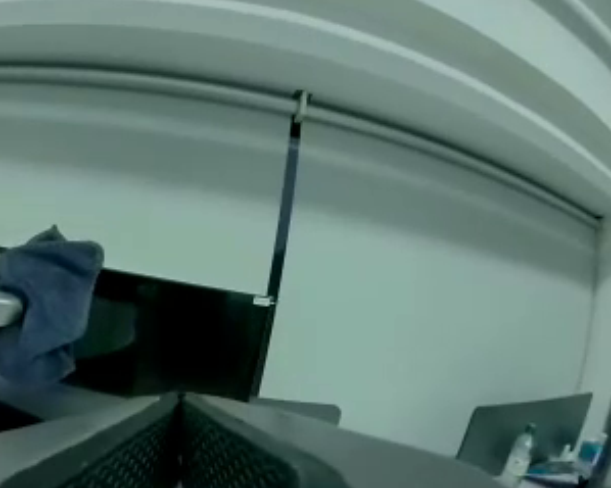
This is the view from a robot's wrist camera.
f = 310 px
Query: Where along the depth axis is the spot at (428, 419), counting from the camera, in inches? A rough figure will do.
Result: About 41 in from the camera.
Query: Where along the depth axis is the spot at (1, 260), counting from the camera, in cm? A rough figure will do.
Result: Estimated at 16 cm.
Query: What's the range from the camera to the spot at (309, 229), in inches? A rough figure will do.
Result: Around 37 in.
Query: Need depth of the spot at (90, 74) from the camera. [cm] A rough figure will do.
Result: About 69 cm.
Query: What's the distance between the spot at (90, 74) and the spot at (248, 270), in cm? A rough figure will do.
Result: That's roughly 76 cm.
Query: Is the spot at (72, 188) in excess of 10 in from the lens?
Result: yes
